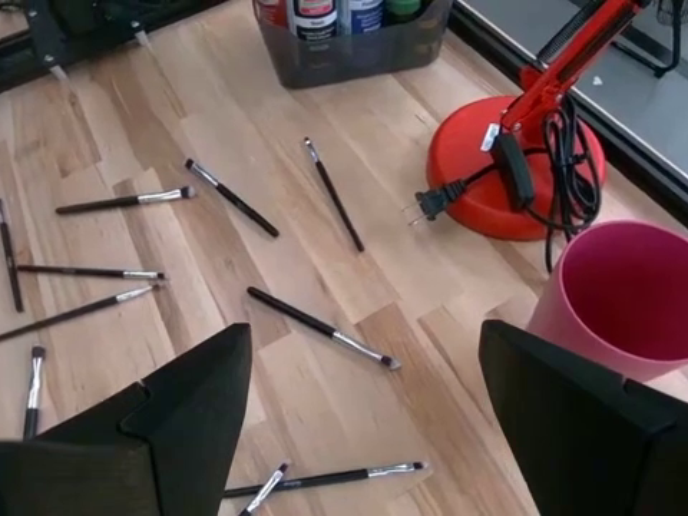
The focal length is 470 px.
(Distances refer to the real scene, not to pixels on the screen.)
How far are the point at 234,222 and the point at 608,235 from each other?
11.56 inches

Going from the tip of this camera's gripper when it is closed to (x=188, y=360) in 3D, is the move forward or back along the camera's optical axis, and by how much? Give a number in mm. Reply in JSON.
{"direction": "back", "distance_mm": 28}

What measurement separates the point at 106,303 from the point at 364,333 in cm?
21.7

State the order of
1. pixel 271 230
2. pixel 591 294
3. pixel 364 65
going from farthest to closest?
pixel 364 65 → pixel 271 230 → pixel 591 294

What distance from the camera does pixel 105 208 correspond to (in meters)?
0.436

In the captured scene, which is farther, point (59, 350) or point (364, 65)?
point (364, 65)

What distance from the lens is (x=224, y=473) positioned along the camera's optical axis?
85mm

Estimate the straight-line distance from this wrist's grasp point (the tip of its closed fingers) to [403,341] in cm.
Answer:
24.9

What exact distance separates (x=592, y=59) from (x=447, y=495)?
316 mm

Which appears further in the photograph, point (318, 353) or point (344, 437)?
point (318, 353)

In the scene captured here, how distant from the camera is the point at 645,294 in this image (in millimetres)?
263

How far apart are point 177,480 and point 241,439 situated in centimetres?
28.1

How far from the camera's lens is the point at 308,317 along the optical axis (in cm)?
36.1

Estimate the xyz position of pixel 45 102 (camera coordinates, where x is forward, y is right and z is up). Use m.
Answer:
(0.522, -0.345, 0.179)

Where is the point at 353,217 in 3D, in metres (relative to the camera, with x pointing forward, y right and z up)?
(0.412, 0.008, 0.036)

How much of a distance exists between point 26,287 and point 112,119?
0.206 m

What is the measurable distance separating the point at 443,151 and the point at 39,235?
381mm

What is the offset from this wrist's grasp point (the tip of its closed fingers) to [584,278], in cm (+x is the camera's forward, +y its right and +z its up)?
(16.6, 13.3, 0.6)

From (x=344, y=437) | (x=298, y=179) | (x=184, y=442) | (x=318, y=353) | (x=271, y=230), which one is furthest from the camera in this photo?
(x=298, y=179)

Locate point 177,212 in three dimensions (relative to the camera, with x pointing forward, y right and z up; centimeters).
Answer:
(42.9, -15.6, 4.2)

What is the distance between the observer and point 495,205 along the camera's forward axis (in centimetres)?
37.6

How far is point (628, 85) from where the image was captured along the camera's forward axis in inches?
63.72

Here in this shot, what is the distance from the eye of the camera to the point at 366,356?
1.141 ft

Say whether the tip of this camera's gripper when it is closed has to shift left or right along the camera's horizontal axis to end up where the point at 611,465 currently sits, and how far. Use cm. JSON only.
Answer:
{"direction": "right", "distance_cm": 3.0}

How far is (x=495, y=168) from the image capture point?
0.384m

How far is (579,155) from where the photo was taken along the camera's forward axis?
0.358m

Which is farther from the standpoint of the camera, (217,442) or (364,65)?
(364,65)
